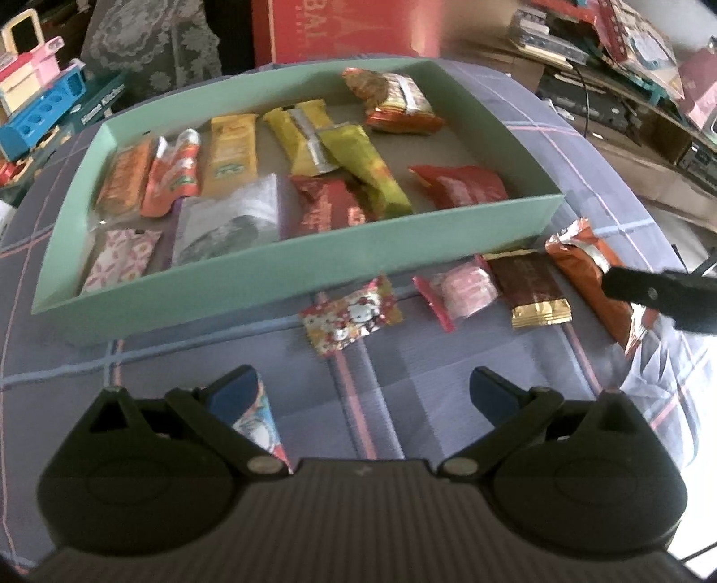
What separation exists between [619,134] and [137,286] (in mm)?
1215

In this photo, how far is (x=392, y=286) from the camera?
222 millimetres

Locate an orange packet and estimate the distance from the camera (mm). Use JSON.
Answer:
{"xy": [586, 269], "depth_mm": 216}

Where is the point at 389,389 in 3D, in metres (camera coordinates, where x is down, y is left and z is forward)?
(0.059, -0.016, 0.188)

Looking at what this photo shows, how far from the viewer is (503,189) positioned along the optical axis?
242mm

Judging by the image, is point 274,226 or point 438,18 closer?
point 274,226

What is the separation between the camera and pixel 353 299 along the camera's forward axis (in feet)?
0.666

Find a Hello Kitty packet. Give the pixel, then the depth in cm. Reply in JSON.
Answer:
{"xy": [352, 314], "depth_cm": 19.9}

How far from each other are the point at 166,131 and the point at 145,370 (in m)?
0.259

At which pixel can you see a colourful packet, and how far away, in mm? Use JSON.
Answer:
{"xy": [262, 423], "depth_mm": 163}

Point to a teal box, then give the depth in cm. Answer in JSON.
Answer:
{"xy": [269, 273], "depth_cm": 18.3}

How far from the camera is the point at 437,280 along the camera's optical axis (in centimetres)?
21.5

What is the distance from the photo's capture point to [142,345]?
18.9 cm

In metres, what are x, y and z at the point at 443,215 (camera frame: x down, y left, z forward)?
(-0.041, -0.047, 0.184)

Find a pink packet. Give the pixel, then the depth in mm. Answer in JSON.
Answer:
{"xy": [461, 289], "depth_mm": 209}

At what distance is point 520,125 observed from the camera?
1.140ft

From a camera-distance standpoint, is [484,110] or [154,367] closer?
[154,367]

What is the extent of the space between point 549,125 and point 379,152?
267 mm

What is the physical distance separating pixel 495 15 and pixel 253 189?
2.344 feet

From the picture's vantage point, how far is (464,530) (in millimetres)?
42

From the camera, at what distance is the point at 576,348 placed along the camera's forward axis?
7.99 inches

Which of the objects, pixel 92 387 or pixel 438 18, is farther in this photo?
pixel 438 18
